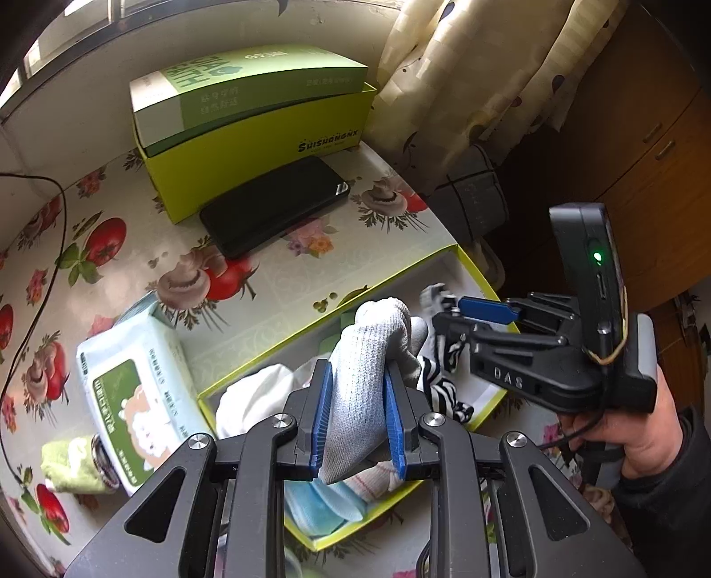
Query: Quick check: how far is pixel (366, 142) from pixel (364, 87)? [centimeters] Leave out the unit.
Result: 10.2
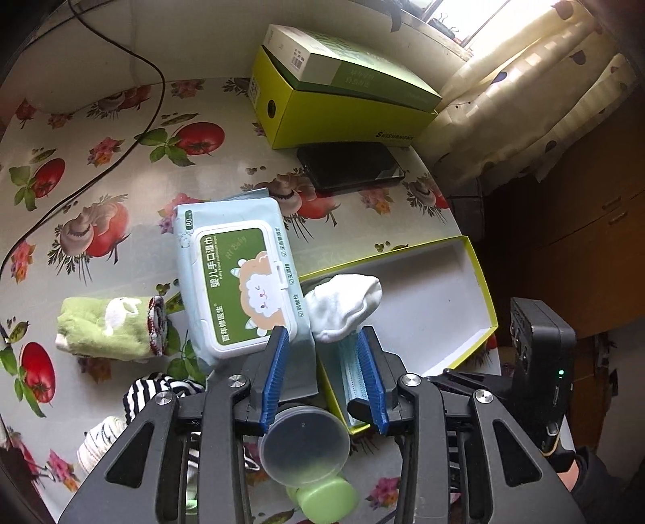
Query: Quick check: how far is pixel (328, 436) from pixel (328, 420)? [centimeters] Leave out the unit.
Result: 1.4
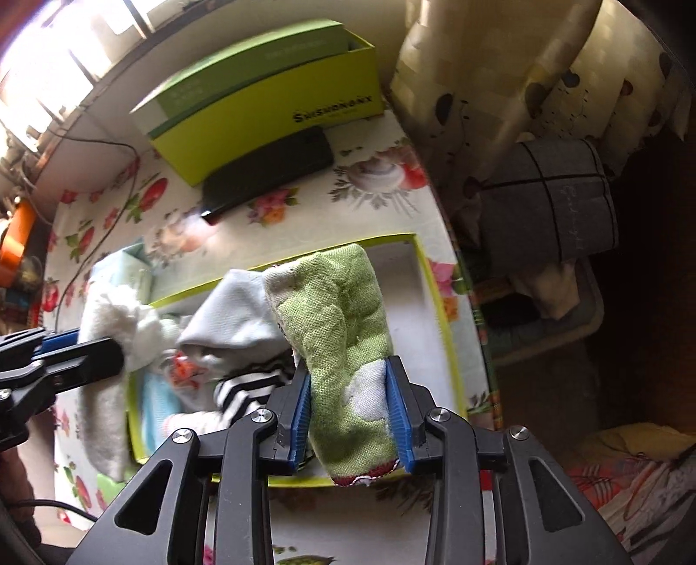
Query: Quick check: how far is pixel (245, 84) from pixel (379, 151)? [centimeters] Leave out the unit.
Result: 16.4
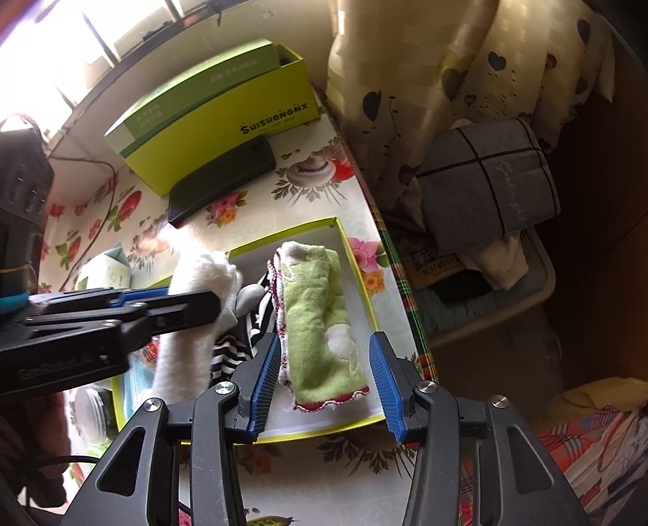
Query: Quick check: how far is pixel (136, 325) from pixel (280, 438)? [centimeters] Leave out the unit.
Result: 12.0
